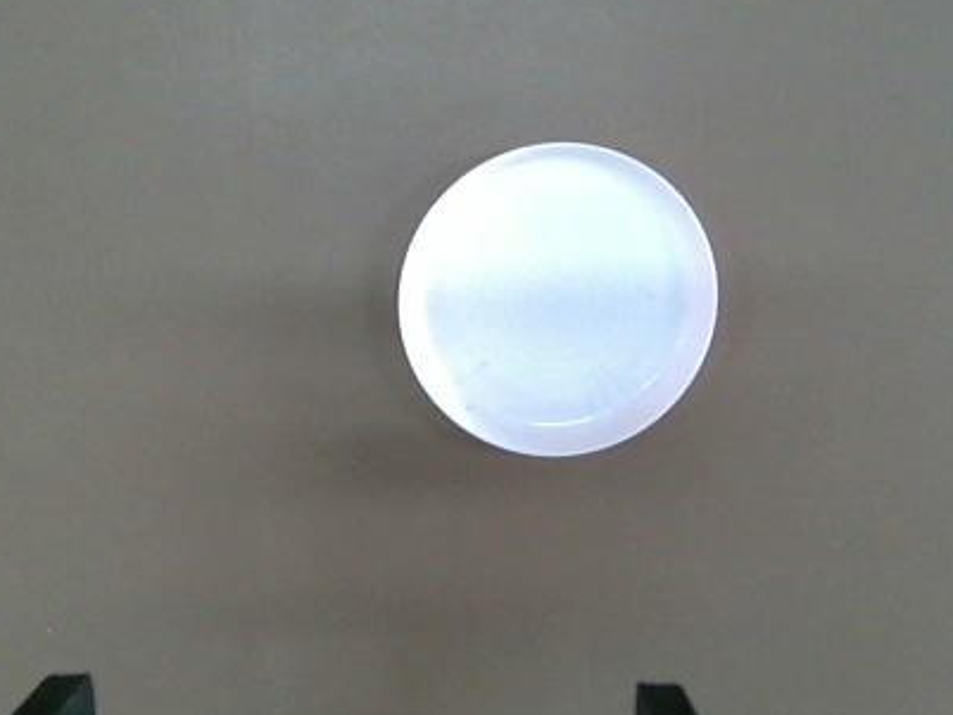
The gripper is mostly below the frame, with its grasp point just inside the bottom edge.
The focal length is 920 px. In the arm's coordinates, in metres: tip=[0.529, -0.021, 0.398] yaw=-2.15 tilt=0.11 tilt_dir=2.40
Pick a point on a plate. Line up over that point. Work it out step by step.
Plate: pixel (557, 305)
Going straight down, the gripper lands at: (420, 324)
Offset right in the picture ≈ 0.081 m
Offset up in the picture ≈ 0.010 m
Picture right, in the arm's axes = (cos(yaw), sin(yaw)) = (cos(-2.15), sin(-2.15)) = (-0.547, -0.837)
Picture up, in the arm's axes = (-sin(yaw), cos(yaw)) = (0.837, -0.547)
Move = offset right * picture right + offset up * picture up = 0.081 * (-0.547, -0.837) + 0.010 * (0.837, -0.547) = (-0.036, -0.073) m
New position = tip + move = (0.529, -0.021) + (-0.036, -0.073) = (0.493, -0.094) m
Length of the move = sqrt((-0.036)^2 + (-0.073)^2) = 0.081 m
Lined up already (within 0.02 m)? 0.081 >= 0.02, so no
